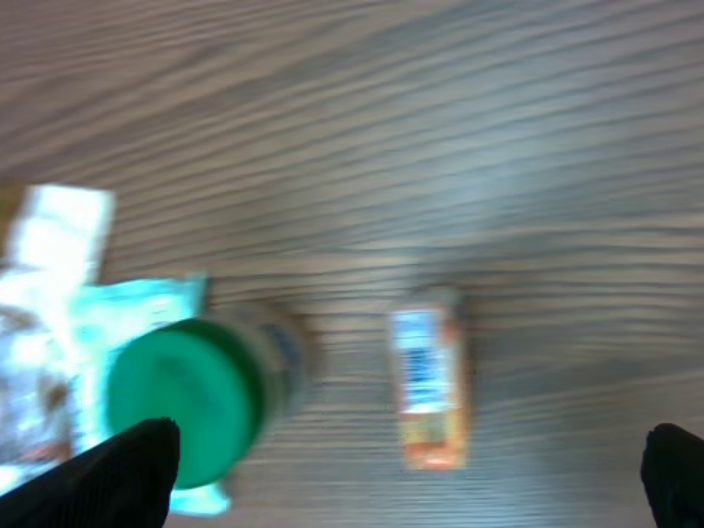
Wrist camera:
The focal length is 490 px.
### What's the spacing between the jaw tips and the teal packet at (120, 309)?
The fingertips are 24 centimetres from the teal packet at (120, 309).

